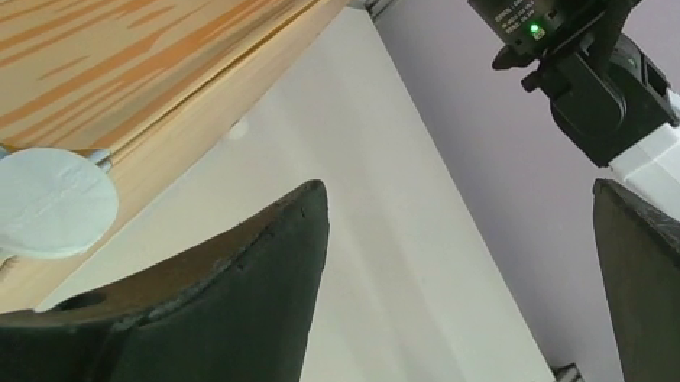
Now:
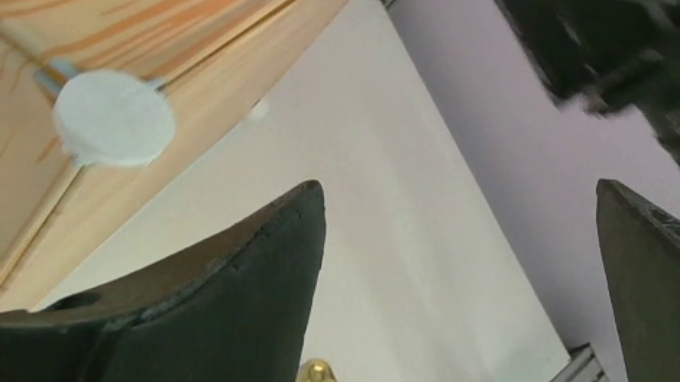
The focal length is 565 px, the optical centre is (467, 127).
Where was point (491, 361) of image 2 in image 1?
out of view
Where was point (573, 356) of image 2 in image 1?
[558, 377]
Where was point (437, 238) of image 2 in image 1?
[421, 257]
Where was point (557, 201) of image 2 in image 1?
[544, 219]
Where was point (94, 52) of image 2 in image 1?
[29, 124]
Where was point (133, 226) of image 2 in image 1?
[102, 256]
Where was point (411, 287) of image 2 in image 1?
[393, 310]
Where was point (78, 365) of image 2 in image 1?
on the gripper
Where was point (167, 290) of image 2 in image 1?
on the gripper
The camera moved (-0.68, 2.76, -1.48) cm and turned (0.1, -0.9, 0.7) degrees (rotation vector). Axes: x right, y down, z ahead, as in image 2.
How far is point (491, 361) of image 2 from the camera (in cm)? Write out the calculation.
Match in image 1: out of view, so can't triangulate
Depth by eye ≈ 74.2 cm
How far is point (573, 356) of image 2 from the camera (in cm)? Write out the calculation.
Match in image 1: (558, 377)
Lens distortion: small
Corrected for the turn = (558, 377) rotated by (-0.1, 0.9, -0.7) degrees = (570, 378)
Shift in y = 378 - 356 = 22 px
Pixels from centre = 378 - 127 = 251 px
Depth = (focal length × move down - pixels from centre × move ahead) / shift = (565 × 2.76 - 251 × (-1.48)) / 22 = (1559.4 - (-371.48)) / 22 = 1930.88 / 22 = 87.8 cm
